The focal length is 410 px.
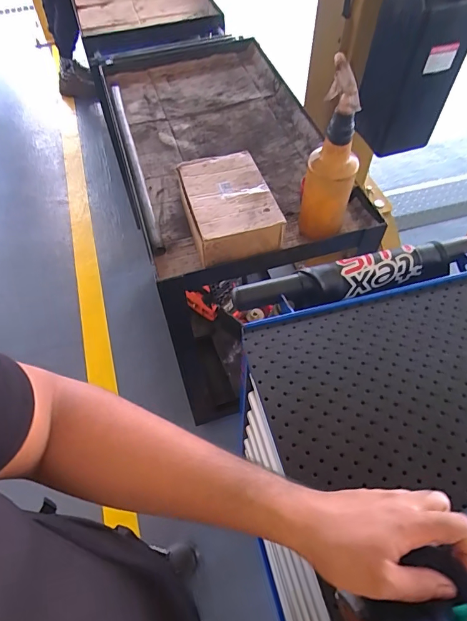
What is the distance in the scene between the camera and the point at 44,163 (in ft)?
7.853

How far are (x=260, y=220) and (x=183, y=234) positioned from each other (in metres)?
0.182

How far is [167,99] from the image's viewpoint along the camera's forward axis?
1.163 metres

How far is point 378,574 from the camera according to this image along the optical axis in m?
0.288

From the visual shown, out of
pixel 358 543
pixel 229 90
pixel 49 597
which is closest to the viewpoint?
pixel 49 597

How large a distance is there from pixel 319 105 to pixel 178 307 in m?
0.894

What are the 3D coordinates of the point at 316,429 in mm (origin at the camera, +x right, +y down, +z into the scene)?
(90, 130, 441)

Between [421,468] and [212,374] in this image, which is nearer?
[421,468]

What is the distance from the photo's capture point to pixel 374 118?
117.6 cm

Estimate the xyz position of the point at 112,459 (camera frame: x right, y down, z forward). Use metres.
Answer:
(-0.098, 0.120, 0.324)

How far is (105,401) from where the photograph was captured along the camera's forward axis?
0.350 meters

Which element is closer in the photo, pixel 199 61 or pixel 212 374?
pixel 199 61

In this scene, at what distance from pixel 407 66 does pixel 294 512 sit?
1116 mm

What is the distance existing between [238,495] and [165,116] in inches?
41.03

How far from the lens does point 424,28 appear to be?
96.1cm

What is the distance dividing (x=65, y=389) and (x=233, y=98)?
40.93 inches

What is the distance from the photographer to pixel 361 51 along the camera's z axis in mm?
1235

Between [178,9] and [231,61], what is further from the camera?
[178,9]

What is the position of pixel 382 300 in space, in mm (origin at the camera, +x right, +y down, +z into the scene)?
(199, -13, 560)

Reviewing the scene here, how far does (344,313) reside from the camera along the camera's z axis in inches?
21.48

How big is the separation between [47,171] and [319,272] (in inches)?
88.06

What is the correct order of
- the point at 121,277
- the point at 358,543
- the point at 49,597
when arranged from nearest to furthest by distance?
the point at 49,597, the point at 358,543, the point at 121,277

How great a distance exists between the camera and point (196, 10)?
1468 mm
